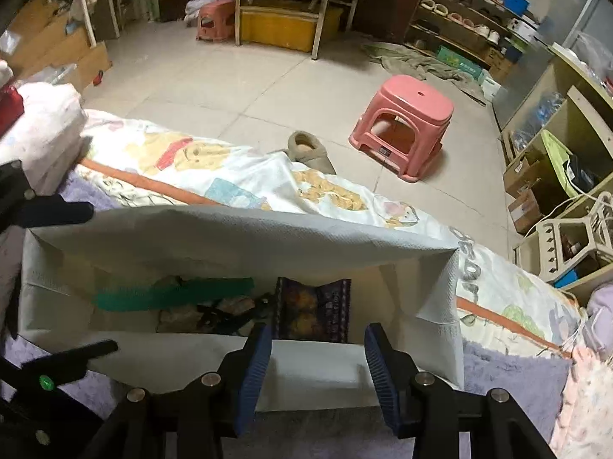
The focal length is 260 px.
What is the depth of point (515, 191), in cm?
87.2
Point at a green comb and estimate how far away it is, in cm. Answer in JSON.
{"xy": [174, 293], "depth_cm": 20.8}
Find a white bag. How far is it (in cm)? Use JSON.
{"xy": [238, 240], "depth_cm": 15.4}
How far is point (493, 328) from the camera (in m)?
0.316
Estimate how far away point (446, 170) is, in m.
0.890
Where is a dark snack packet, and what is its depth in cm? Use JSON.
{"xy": [314, 308], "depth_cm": 27.6}
